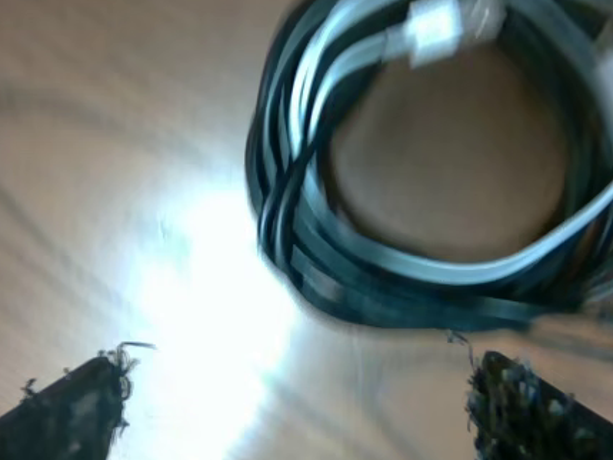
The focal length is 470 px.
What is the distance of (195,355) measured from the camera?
206 mm

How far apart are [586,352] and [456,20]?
0.440 ft

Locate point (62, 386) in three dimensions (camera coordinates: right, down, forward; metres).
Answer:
(-0.042, 0.027, 0.078)

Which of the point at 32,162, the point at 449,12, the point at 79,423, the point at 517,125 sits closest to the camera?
the point at 79,423

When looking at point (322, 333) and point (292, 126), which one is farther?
point (322, 333)

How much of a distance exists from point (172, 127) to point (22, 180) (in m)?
0.07

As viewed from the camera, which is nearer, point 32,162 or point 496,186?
point 496,186

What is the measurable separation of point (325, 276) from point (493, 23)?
105 mm

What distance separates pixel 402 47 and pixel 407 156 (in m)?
0.04

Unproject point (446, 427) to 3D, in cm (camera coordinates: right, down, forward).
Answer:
(6.0, 8.5, 20.0)

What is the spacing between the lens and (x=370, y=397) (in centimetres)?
20.1

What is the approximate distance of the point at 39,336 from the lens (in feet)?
0.70

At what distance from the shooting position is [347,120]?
0.564 feet

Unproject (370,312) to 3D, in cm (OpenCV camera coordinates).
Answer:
(2.5, 3.2, 18.2)

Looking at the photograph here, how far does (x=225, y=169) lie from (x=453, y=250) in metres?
0.09

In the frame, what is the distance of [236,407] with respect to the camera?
0.692 ft

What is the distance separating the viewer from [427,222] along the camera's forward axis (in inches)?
7.01

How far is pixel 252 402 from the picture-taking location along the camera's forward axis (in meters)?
0.21

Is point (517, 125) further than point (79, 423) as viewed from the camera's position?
Yes

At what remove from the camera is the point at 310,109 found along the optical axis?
15.9 cm

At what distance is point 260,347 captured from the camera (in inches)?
7.92

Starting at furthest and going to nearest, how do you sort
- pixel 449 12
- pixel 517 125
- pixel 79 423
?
pixel 517 125, pixel 449 12, pixel 79 423

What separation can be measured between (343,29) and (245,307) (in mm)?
115
